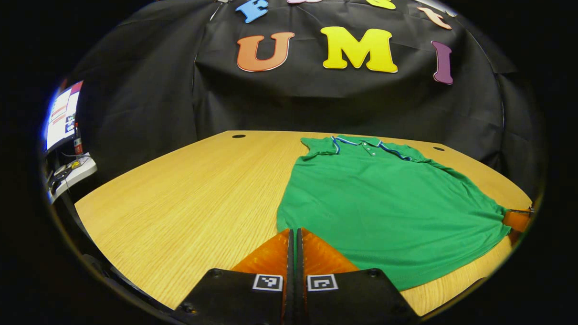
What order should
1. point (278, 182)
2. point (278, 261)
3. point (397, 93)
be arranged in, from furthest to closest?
point (397, 93) → point (278, 182) → point (278, 261)

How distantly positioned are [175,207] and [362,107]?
27.46 inches

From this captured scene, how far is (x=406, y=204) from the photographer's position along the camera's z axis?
16.5 centimetres

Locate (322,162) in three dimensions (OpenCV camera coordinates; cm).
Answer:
(6.9, -0.1, 30.9)

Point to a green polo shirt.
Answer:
(377, 202)

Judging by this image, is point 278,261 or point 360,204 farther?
point 360,204

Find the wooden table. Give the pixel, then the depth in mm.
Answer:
[177,202], 181 mm

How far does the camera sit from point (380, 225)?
0.467ft

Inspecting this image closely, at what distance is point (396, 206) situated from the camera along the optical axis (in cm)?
16.6

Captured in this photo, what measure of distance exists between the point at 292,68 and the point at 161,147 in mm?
756

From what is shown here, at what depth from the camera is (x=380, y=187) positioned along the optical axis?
0.696ft

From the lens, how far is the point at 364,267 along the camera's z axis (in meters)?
0.095

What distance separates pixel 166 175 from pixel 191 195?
5.15 inches

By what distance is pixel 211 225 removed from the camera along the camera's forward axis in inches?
5.92

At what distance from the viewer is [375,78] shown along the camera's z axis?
47.7 centimetres

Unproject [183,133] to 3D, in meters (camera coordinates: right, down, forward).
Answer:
(-0.569, -0.172, 0.666)

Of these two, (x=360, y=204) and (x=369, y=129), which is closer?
(x=360, y=204)

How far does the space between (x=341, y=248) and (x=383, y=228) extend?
6.1 cm

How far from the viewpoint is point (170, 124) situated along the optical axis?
0.590 m
